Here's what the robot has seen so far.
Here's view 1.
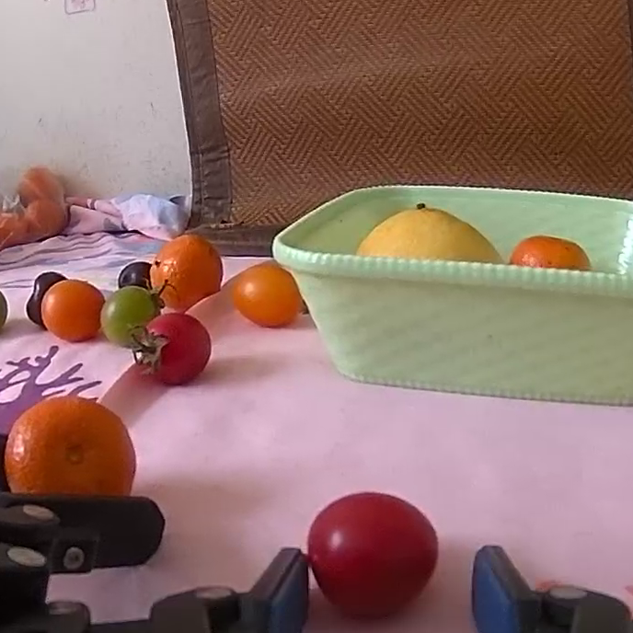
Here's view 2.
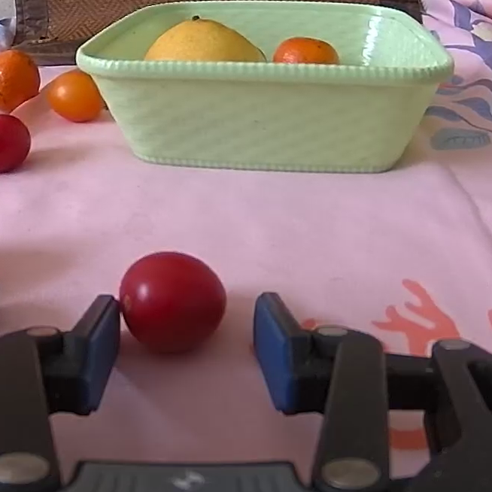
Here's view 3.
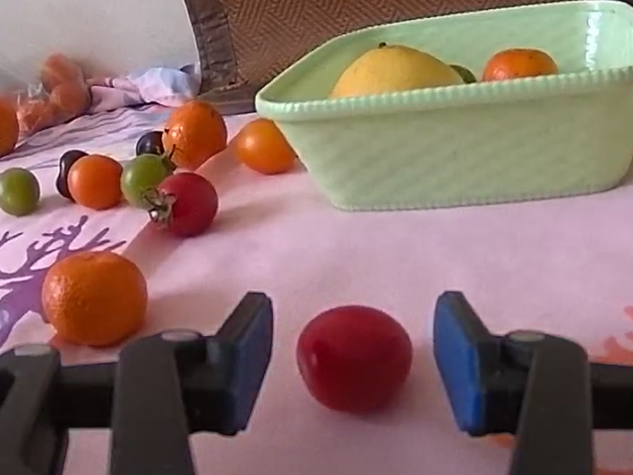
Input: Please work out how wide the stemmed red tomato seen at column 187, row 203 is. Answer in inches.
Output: 1.2 inches
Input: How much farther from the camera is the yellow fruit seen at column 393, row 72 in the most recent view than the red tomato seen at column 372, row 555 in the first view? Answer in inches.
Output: 5.1 inches
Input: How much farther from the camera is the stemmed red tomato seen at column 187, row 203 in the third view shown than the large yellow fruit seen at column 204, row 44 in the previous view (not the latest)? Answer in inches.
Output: 1.7 inches
